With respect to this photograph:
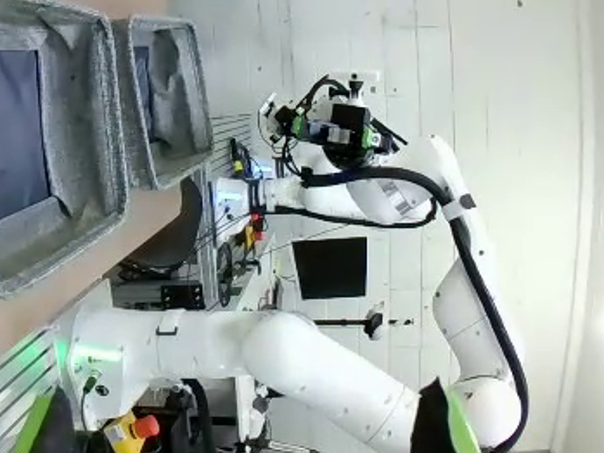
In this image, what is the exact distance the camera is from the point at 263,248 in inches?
106.37

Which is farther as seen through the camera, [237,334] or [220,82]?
[220,82]

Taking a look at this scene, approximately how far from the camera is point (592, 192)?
3.433 metres

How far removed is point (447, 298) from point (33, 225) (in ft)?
2.136

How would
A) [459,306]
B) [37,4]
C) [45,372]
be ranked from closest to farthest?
[37,4] < [45,372] < [459,306]

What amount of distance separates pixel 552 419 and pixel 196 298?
3.013 m

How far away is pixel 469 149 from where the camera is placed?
3533mm

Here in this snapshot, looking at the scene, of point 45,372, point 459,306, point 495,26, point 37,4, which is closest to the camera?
point 37,4

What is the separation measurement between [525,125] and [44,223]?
332.3 cm

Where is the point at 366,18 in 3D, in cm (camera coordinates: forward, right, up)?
(340.3, 38.2, 116.7)

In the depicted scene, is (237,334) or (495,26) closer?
(237,334)

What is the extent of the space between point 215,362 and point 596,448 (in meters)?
3.099

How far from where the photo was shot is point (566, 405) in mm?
3755

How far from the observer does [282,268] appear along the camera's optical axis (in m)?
3.140

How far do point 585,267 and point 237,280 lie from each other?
2340 mm

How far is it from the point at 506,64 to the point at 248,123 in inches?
65.91

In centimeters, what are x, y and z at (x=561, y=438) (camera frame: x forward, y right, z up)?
(377.8, 175.9, -137.0)

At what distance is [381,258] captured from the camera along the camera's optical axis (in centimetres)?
372.8

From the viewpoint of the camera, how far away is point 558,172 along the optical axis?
11.533 ft

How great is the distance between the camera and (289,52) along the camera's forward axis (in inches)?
137.14

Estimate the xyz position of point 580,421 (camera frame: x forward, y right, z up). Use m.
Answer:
(3.509, 1.754, -1.170)

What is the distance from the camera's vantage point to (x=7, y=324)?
0.533 metres

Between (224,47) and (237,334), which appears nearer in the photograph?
(237,334)
